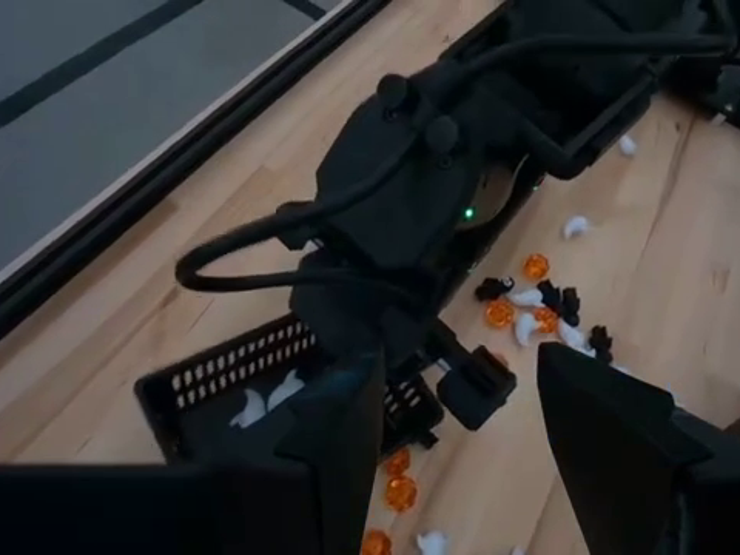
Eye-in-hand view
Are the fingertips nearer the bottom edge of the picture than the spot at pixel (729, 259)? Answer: yes
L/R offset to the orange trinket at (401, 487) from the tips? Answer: 1.1in to the left
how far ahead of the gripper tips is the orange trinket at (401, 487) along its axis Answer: 7.1in
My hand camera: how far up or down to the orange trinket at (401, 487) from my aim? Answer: 7.8in down
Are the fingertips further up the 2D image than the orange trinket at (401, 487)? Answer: yes
